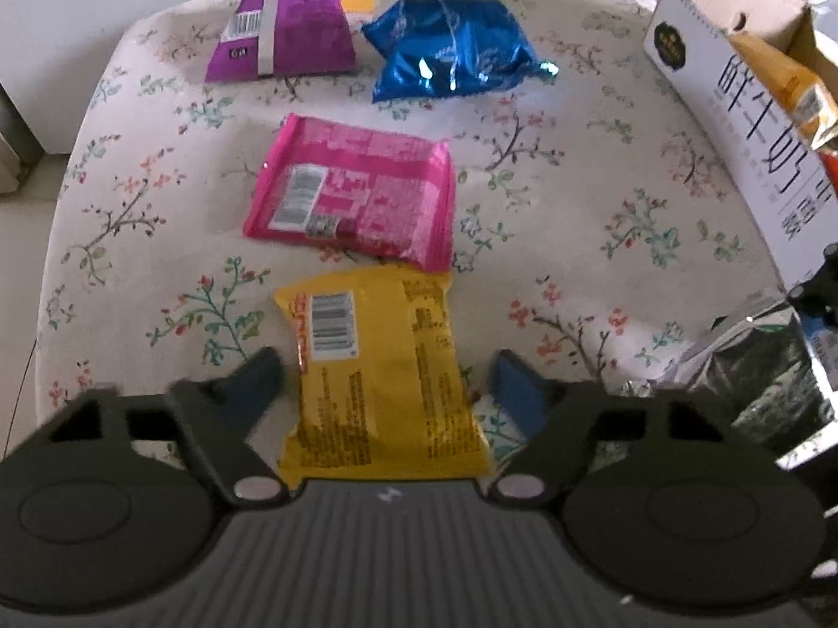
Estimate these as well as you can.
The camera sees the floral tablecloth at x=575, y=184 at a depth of 8.1 in.
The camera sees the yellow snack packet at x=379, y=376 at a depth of 5.5 in.
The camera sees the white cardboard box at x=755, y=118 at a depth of 7.2 in.
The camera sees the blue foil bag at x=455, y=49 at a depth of 7.5 in.
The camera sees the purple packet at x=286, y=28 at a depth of 9.6 in.
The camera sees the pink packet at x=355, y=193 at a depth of 7.3 in.
